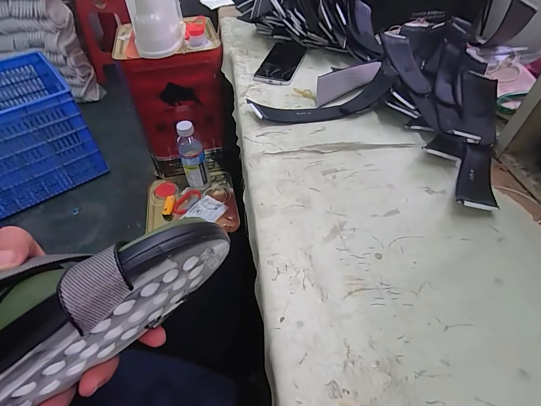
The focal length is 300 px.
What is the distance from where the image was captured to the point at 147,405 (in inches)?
13.40

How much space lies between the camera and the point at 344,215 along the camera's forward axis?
367mm

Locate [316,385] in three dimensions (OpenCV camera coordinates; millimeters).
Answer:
(37, 148, 248)

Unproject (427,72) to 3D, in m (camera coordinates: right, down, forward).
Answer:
(0.283, -0.234, 0.549)

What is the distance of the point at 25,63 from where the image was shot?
4.638 ft

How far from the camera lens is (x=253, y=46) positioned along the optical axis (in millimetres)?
709

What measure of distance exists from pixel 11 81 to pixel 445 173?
6.111 ft

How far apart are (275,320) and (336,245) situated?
109mm

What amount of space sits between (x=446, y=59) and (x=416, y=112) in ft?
0.492

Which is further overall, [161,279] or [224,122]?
[224,122]

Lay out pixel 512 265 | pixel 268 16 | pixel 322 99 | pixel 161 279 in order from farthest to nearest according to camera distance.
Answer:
pixel 268 16 → pixel 322 99 → pixel 512 265 → pixel 161 279

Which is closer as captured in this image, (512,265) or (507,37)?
(512,265)

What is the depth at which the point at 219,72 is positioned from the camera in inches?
28.15

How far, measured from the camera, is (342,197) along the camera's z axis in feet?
1.272

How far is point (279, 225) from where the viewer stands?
0.355 m

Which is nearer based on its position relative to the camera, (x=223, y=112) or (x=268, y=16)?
(x=268, y=16)

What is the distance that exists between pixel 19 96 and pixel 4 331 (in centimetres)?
178.5

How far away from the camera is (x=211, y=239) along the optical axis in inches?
8.63

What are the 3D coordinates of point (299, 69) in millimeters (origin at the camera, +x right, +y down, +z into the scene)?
(58, -270, 614)

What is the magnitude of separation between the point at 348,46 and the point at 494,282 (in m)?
0.526

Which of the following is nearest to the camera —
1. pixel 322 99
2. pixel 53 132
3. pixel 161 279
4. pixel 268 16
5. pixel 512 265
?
pixel 161 279

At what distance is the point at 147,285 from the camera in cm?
19.3
